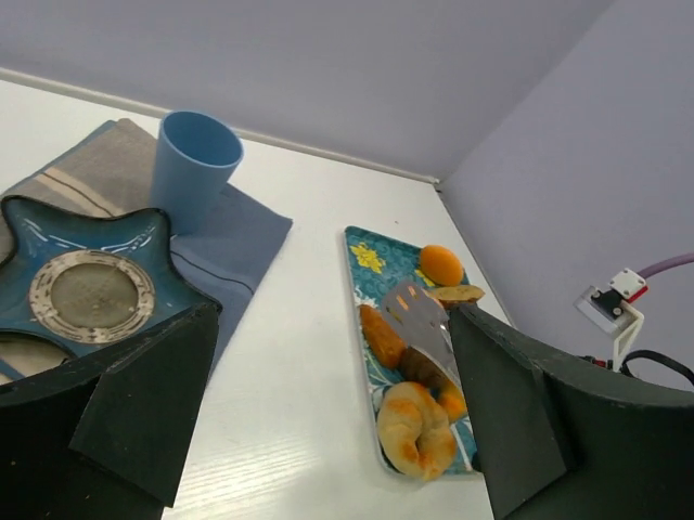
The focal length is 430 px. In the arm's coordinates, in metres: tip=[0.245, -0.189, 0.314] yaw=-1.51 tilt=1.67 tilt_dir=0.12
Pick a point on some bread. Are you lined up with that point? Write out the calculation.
Bread: at (415, 436)
Going straight down, the gripper lands at: (144, 519)
Offset right in the image ≈ 0.246 m
Offset up in the image ≈ 0.105 m
Image right, in the arm's axes = (cos(yaw), sin(yaw)) = (cos(-1.51), sin(-1.51)) = (0.061, -0.998)
Image up, in the arm's axes = (-sin(yaw), cos(yaw)) = (0.998, 0.061)
Move = offset right · image right + offset up · image up = 0.246 · (0.061, -0.998) + 0.105 · (0.998, 0.061) = (0.120, -0.239) m
New position = tip + move = (0.245, -0.189) + (0.120, -0.239) = (0.365, -0.428) m
Length of the move = √(0.120² + (-0.239)²) = 0.267 m
Lined up (within 0.02 m)? 0.267 ≥ 0.02, so no
